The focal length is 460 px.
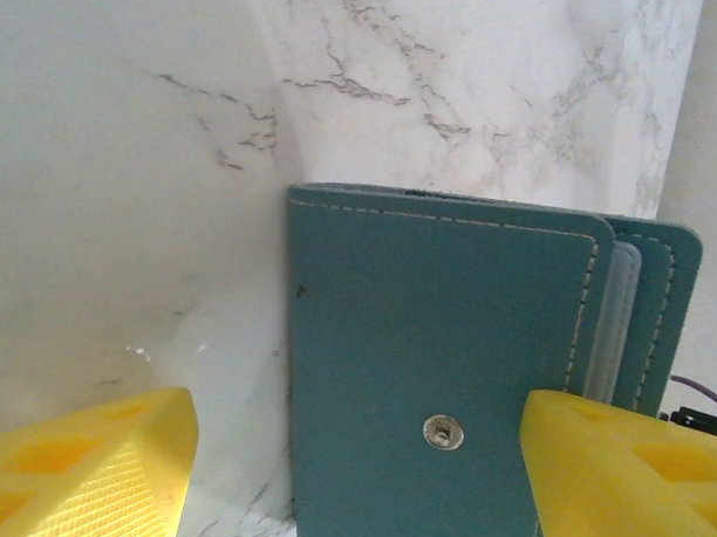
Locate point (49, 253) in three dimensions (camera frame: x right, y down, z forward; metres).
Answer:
(-0.050, -0.002, 0.074)

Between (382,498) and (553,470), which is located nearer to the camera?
(553,470)

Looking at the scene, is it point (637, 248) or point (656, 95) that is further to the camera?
point (656, 95)

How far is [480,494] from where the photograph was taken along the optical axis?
0.344 ft

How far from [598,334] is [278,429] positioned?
83 mm

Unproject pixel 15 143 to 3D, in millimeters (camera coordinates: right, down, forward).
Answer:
(-51, -19, 67)

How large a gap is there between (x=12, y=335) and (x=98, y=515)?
32 mm

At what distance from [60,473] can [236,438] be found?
0.05 m

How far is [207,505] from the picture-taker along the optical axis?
0.11 metres

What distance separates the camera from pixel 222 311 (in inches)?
4.00

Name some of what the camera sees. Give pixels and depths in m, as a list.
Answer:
- small teal wallet [438, 356]: 0.098 m

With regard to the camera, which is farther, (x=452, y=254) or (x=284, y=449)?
(x=284, y=449)

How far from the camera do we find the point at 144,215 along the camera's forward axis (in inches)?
3.30

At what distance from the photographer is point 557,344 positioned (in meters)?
0.09

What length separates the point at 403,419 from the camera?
0.348 ft

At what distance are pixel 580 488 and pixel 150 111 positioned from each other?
0.10 m

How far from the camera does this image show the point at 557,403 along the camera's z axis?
82mm

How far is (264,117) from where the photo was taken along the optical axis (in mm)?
99
